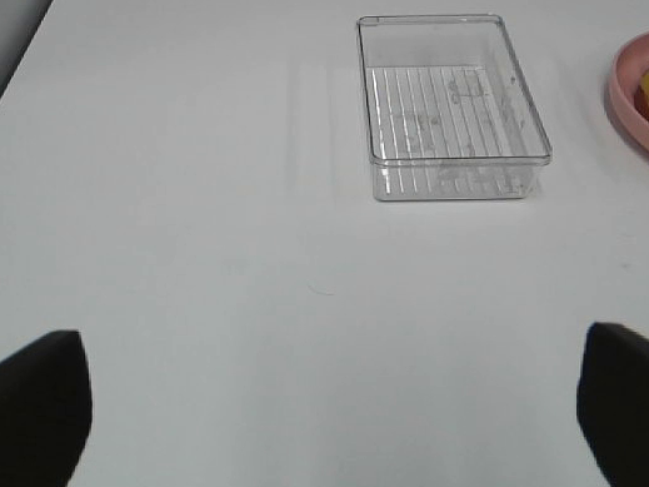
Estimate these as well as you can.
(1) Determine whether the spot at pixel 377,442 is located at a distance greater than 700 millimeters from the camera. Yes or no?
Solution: No
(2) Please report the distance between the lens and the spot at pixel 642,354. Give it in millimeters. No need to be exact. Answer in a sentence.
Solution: The spot at pixel 642,354 lies at roughly 103 millimeters from the camera.
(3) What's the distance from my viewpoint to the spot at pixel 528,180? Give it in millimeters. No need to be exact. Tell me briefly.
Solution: The depth of the spot at pixel 528,180 is 465 millimeters.
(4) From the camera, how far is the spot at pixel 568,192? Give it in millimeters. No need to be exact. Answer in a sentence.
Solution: The distance between the lens and the spot at pixel 568,192 is 485 millimeters.
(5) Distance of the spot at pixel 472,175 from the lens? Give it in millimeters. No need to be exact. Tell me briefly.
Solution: The depth at the spot at pixel 472,175 is 458 millimeters.
